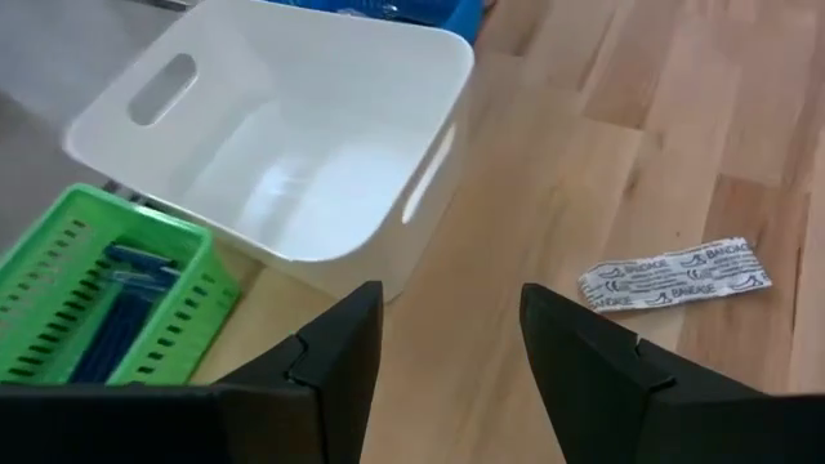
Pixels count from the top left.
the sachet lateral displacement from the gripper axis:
right by 12 centimeters
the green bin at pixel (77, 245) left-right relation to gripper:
left
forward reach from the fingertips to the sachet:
10 centimeters
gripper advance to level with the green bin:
13 centimeters
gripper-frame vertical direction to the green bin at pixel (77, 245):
down
